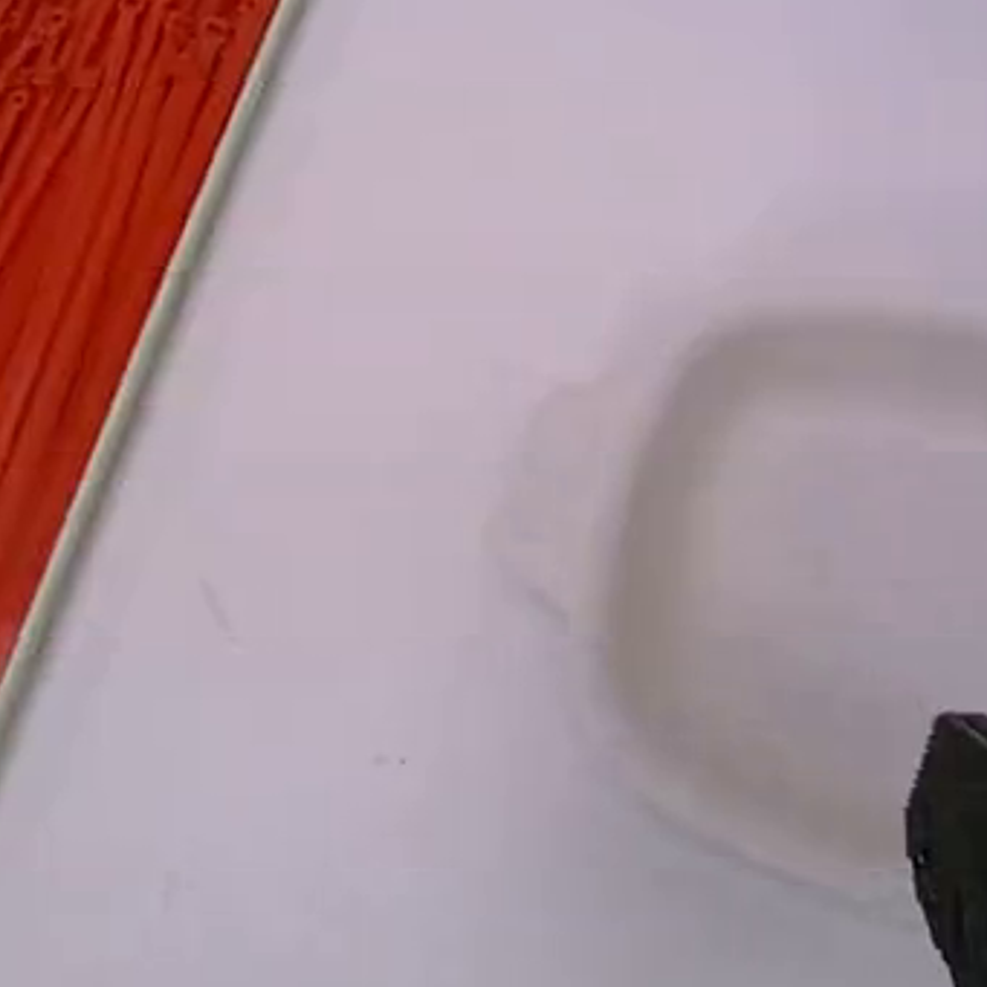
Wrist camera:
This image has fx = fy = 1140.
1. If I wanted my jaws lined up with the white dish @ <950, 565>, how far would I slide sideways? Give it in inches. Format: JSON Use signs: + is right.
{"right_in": 6.0}
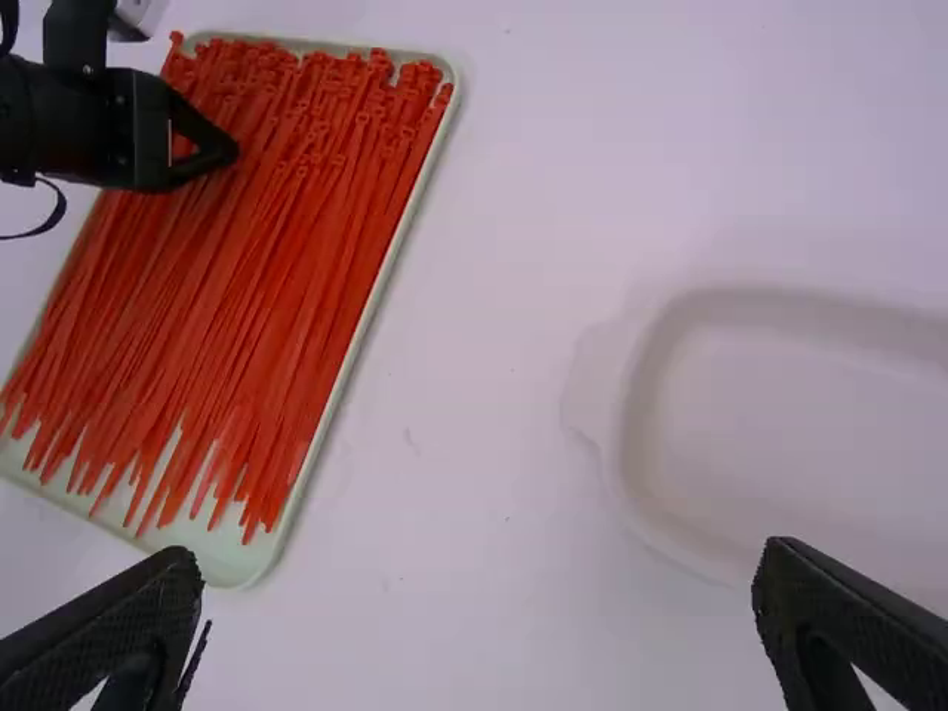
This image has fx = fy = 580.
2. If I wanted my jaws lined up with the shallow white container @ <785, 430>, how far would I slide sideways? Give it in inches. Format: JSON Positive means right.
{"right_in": 6.1}
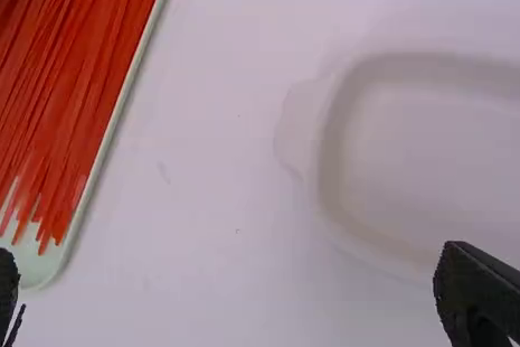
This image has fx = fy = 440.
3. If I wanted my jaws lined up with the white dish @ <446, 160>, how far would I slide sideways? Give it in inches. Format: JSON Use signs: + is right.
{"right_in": 5.8}
